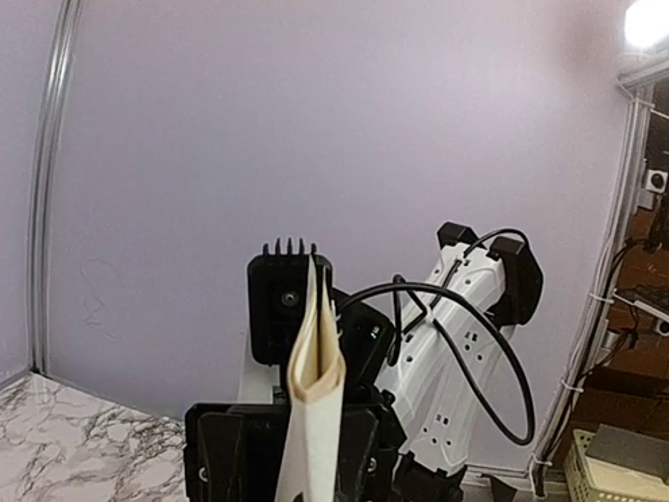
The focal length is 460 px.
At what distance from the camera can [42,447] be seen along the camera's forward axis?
551mm

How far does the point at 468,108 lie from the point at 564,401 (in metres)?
0.518

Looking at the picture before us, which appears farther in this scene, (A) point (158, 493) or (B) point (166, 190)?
(B) point (166, 190)

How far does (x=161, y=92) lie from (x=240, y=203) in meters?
0.246

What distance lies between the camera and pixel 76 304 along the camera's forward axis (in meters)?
0.791

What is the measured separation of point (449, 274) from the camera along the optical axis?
42.2cm

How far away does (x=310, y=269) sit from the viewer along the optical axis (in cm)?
19.0

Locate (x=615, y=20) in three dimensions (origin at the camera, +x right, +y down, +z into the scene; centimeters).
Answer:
(48.3, -40.0, 61.6)

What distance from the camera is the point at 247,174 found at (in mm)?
721

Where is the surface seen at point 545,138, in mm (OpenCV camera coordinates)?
(337, -182, 662)

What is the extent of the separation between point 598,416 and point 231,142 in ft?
6.813

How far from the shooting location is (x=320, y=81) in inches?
27.13

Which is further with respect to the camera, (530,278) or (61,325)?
(61,325)

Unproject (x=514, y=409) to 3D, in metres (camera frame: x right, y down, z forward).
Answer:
(0.314, 0.270, 0.714)

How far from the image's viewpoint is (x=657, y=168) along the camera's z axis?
612 mm

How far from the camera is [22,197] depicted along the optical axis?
0.715 metres

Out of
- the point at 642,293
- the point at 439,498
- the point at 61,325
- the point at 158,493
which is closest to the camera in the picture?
the point at 439,498

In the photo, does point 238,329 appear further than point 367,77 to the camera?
Yes

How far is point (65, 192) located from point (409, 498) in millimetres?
784

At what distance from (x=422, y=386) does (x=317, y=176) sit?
0.434 m

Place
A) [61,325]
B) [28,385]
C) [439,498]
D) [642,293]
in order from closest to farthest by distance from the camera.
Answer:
[439,498] < [642,293] < [28,385] < [61,325]

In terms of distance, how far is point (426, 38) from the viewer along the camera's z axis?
661 mm

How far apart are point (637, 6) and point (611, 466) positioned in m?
0.803
